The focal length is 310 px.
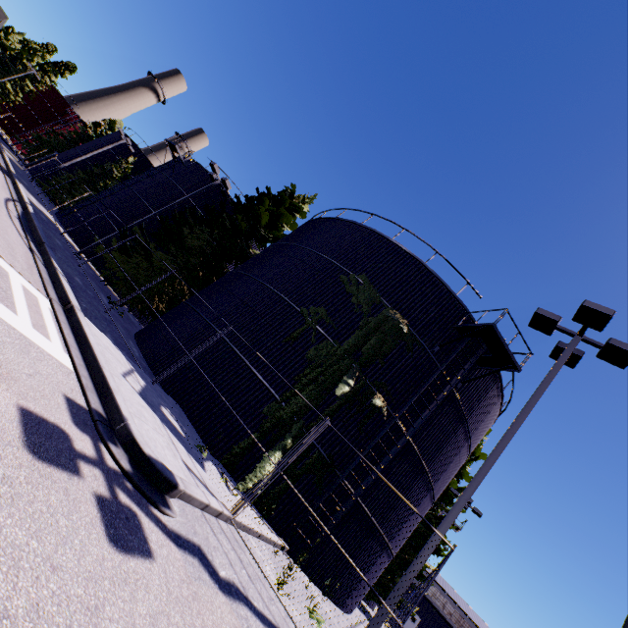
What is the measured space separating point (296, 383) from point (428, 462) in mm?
6933

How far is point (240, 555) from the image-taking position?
6.05m

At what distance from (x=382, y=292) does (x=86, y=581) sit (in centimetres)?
1294

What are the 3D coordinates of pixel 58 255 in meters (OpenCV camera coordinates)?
(-10.64, -2.43, 13.07)

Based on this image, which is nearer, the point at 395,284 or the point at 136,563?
the point at 136,563

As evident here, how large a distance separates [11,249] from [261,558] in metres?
9.36

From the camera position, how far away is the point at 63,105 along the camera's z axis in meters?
59.7

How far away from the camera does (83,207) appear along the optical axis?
25375 mm

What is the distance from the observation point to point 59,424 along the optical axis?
387cm

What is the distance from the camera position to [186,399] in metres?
11.5

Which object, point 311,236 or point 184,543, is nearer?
point 184,543

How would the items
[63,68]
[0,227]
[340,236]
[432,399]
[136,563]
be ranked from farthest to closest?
[63,68], [340,236], [432,399], [0,227], [136,563]

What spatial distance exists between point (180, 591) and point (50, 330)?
16.6 ft

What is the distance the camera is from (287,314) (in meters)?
13.5

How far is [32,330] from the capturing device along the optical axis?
205 inches

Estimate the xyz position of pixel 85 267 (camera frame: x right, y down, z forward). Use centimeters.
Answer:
(-1328, -271, 1828)

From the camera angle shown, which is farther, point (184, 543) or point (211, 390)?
point (211, 390)

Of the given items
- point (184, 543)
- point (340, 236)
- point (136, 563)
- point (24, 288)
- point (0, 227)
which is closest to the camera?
point (136, 563)

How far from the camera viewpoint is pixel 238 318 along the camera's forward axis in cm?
1367

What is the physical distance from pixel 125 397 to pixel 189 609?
12.4 feet

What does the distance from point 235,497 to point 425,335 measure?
966cm

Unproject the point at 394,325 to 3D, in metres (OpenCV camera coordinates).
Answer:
(3.47, 0.48, 13.48)

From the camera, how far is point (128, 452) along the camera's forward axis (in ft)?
15.9
